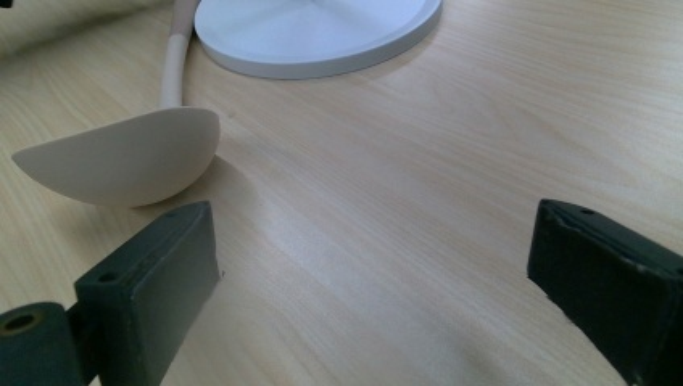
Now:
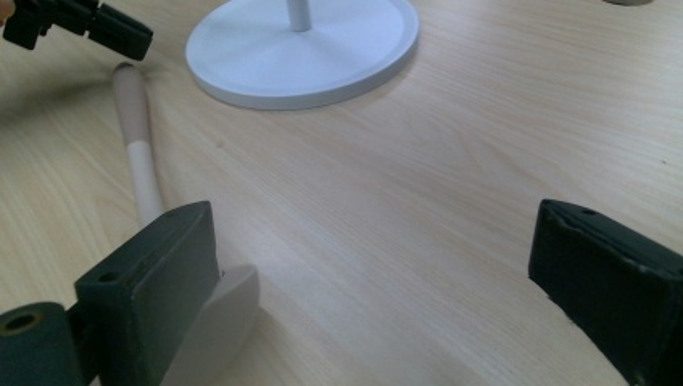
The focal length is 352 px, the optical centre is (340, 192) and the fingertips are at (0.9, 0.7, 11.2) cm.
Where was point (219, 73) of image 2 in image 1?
[230, 40]
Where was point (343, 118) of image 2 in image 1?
[365, 86]
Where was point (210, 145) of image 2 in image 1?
[221, 115]
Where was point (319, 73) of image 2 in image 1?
[337, 39]
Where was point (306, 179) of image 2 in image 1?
[326, 149]
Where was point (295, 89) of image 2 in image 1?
[311, 55]
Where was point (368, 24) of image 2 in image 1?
out of view
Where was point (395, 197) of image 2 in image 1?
[424, 166]
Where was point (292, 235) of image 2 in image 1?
[311, 207]
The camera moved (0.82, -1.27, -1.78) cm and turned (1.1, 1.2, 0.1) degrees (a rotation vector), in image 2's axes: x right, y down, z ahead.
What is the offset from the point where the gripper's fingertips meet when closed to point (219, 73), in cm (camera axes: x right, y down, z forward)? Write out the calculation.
In image 1: (230, 40)
Lens distortion: small
Corrected for the turn = (230, 40) rotated by (-1.1, -1.2, -0.1) degrees = (223, 47)
Disparity in y = 47 - 73 = -26 px
Pixels from centre = 47 - 192 = -145 px
Depth = (focal length * move down - pixels from centre * move ahead) / disparity = (352 * (-1.27) - (-145) * (-1.78)) / (-26) = (-447.04 - 258.1) / (-26) = -705.14 / (-26) = 27.1 cm
Right of the camera ≈ -9.4 cm
Down from the camera ≈ -9.3 cm
From the fingertips = (right, down, depth) - fingertips = (-9.4, -9.3, 27.1) - (0.9, 0.7, 11.2) = (-10.3, -10.0, 15.9) cm
Is that point where the fingertips would close? no
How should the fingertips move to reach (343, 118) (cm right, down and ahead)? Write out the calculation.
In image 1: (365, 86)
Lens distortion: small
Corrected for the turn = (365, 86) rotated by (-1.1, -1.2, -0.1) degrees = (357, 93)
Disparity in y = 93 - 118 = -25 px
Pixels from centre = 93 - 192 = -99 px
Depth = (focal length * move down - pixels from centre * move ahead) / disparity = (352 * (-1.27) - (-99) * (-1.78)) / (-25) = (-447.04 - 176.22) / (-25) = -623.26 / (-25) = 24.9 cm
Right of the camera = (x - centre x) * depth / focal length = (343 - 340) * 24.9 / 352 = 0.2 cm
Down from the camera = (y - centre y) * depth / focal length = (118 - 192) * 24.9 / 352 = -5.2 cm
From the fingertips = (right, down, depth) - fingertips = (0.2, -5.2, 24.9) - (0.9, 0.7, 11.2) = (-0.7, -5.9, 13.7) cm
Is that point where the fingertips would close? no
